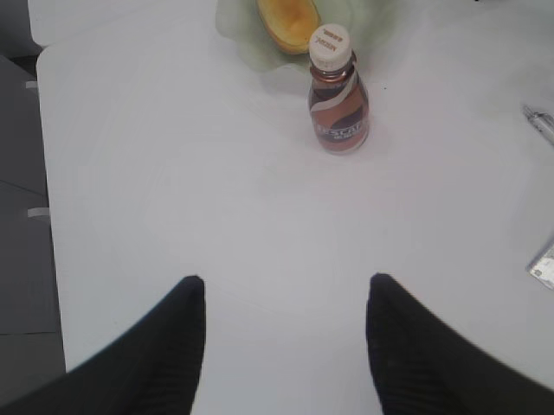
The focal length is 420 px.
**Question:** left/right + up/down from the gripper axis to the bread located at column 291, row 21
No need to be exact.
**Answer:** right 0.01 metres, up 0.08 metres

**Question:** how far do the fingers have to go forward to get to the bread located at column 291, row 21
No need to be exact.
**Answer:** approx. 0.39 metres

